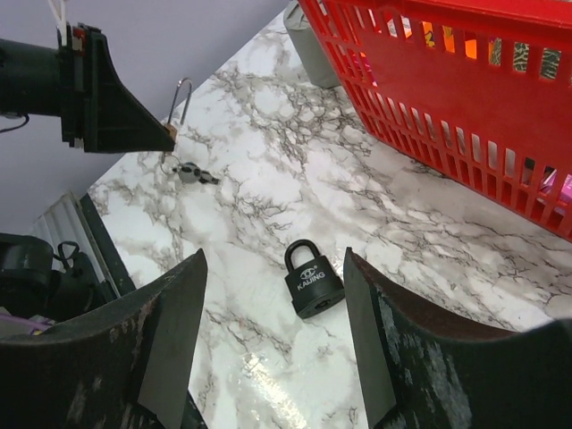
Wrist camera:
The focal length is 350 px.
The TCP must translate sideways to align with the black padlock at pixel (315, 285), by 3.4 cm to the right.
The black padlock at pixel (315, 285) appears at a camera distance of 36.1 cm.
